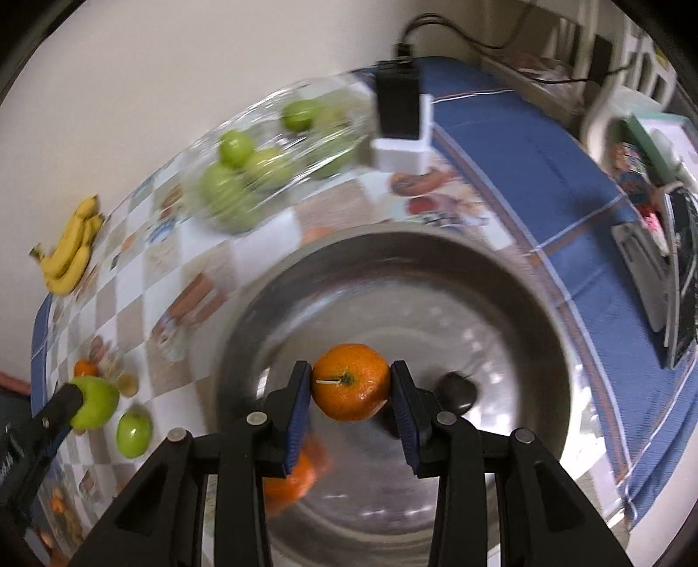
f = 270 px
Prompt: i need the depth for the white block seen at [400, 155]
Measure in centimetres.
Response: 20.2

Prompt: Estimate the distance between the camera and the steel bowl seen at [502, 279]. Measure in centimetres.
Response: 14.6

Prompt: Is point [201, 474] nearer to the camera than the orange seen at [351, 381], or the other way round?
Response: point [201, 474]

Prompt: how much deeper in the frame is point [563, 370] than point [182, 442]
Measure in centimetres.
Response: 5.4

Prompt: Need depth of point [328, 402] from the camera. Measure in centimetres.
Response: 10.8

Prompt: Next, the distance between the steel bowl seen at [502, 279] and the orange seen at [351, 381]. Measure in centimetres.
Response: 11.2

Prompt: In this picture, how far from the camera is point [363, 388]? Measure in centimetres.
Response: 10.6

Prompt: How far away does point [352, 374] sit from the point where this was shot? Measure in centimetres.
Response: 10.7

